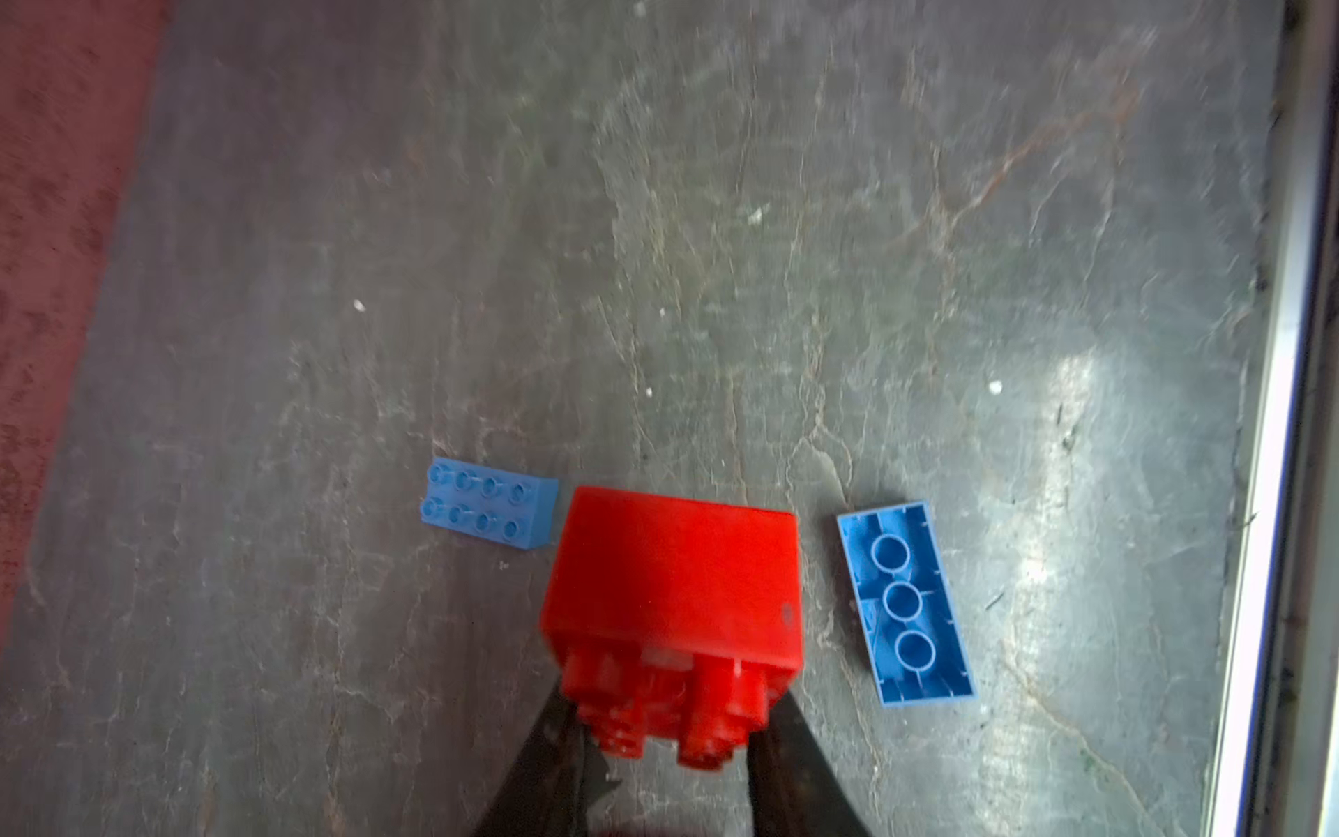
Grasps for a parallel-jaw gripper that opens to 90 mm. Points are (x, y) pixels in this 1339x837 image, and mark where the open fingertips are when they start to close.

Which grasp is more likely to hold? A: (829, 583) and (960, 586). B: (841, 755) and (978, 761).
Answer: A

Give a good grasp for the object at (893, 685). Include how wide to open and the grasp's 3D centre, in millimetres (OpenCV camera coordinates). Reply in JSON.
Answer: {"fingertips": [[824, 601], [969, 580]], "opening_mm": 54, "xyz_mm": [91, 66, 187]}

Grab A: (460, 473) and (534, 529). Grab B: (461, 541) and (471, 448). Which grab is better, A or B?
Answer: B

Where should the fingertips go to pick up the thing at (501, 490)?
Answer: [[486, 555], [506, 446]]

